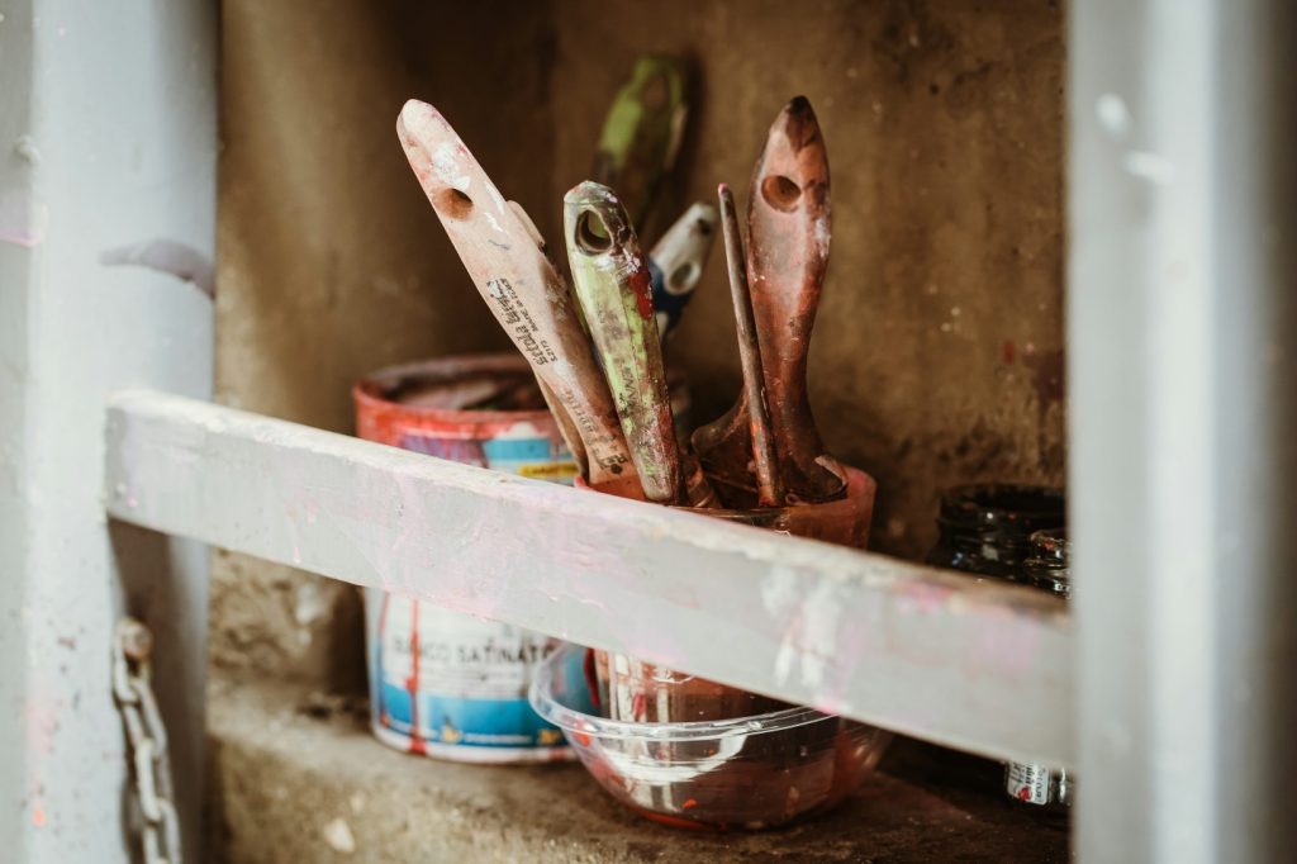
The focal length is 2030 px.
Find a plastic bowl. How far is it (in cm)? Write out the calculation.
Pixel: (709, 755)
Edge pixels: (536, 711), (860, 781)
Size in the image = √((860 − 536)² + (781 − 711)²) = 331 px
Physical size ≈ 12.7 cm
Distance = focal length × physical size / size in the image = 2030 × 12.7 / 331 = 77.9 cm
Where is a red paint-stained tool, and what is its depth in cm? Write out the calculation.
Pixel: (782, 311)
Edge pixels: (787, 501), (798, 100)
Size in the image = √((798 − 787)² + (501 − 100)²) = 401 px
Physical size ≈ 14.2 cm
Distance = focal length × physical size / size in the image = 2030 × 14.2 / 401 = 71.9 cm
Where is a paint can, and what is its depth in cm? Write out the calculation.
Pixel: (435, 642)
Edge pixels: (457, 759), (462, 359)
Size in the image = √((462 − 457)² + (759 − 359)²) = 400 px
Physical size ≈ 17.4 cm
Distance = focal length × physical size / size in the image = 2030 × 17.4 / 400 = 88.3 cm
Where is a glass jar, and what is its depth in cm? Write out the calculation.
Pixel: (1059, 585)
Edge pixels: (1037, 806), (1050, 531)
Size in the image = √((1050 − 1037)² + (806 − 531)²) = 275 px
Physical size ≈ 10.7 cm
Distance = focal length × physical size / size in the image = 2030 × 10.7 / 275 = 79.0 cm
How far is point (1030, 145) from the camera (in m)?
0.845
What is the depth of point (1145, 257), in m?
0.548
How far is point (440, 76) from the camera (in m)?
0.997
